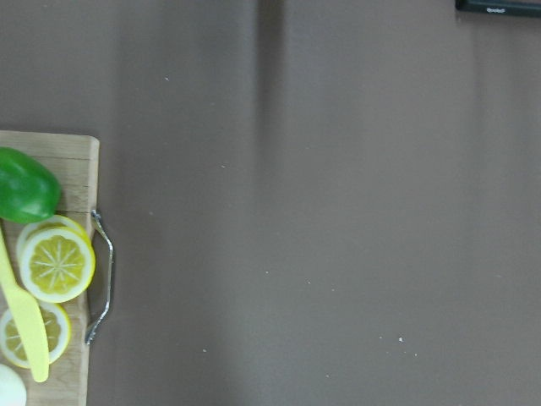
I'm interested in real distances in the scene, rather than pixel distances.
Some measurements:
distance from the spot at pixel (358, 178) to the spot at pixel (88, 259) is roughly 237 millimeters
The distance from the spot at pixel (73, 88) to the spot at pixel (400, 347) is 370 millimeters.
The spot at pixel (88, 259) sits 310 millimeters from the camera.
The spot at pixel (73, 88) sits 343 millimeters from the camera.
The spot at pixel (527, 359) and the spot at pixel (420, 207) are 172 millimeters apart.
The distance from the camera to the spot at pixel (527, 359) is 357 millimeters.
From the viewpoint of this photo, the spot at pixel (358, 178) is 352 millimeters away.
